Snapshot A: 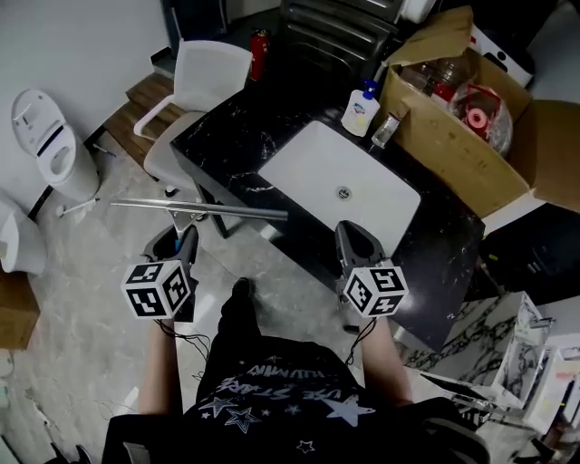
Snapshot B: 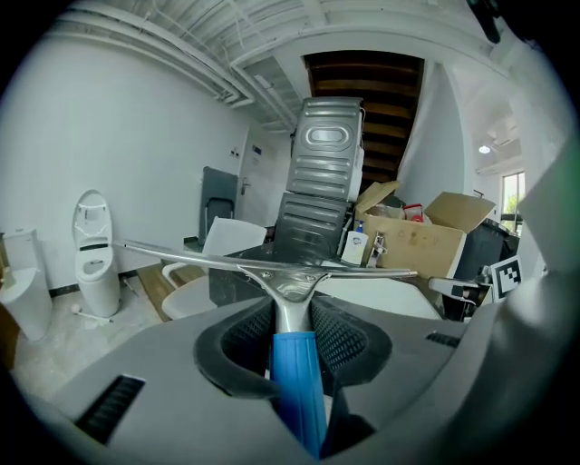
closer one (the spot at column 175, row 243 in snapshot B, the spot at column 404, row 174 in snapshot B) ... The spot at column 175, row 243 in snapshot B
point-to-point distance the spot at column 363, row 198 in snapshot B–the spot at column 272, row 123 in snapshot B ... 2.72 metres
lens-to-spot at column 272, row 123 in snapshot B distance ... 2.48 metres
